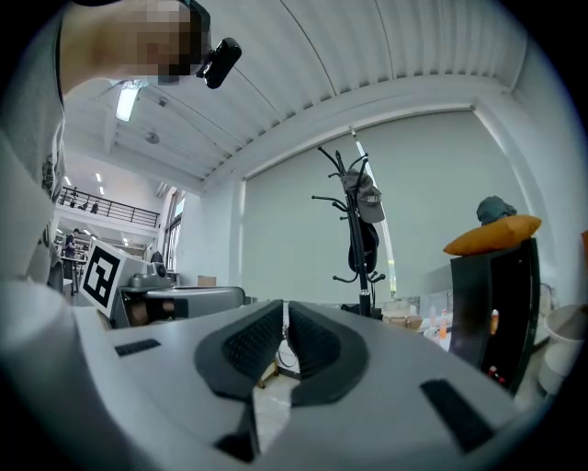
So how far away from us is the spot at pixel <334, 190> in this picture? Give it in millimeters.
1356 mm from the camera.
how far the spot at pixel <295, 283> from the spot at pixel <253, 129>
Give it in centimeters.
Roughly 208.3 cm in a straight line.
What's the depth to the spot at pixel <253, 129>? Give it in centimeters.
Roughly 163.3 cm.
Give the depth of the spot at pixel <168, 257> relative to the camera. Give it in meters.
3.719 m, roughly.
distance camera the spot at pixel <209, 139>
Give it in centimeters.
I'd say 164.9 cm.
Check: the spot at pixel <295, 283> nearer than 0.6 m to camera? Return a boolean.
False
